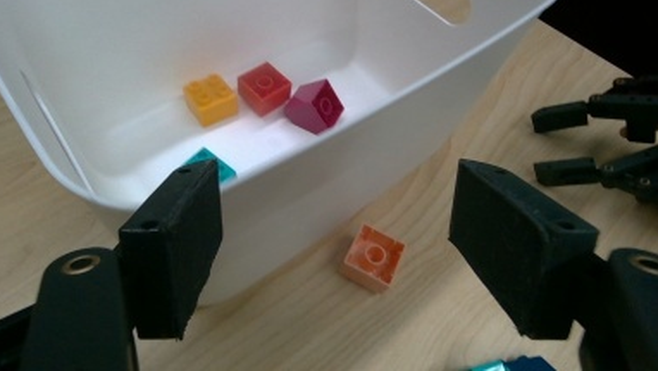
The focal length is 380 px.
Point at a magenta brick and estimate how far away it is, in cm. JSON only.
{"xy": [316, 106], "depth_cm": 28.5}
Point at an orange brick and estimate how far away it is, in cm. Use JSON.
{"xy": [211, 100], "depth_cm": 28.3}
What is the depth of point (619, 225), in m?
0.295
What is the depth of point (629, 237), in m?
0.290
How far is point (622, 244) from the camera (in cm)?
28.5
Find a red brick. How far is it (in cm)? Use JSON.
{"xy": [264, 88], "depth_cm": 29.4}
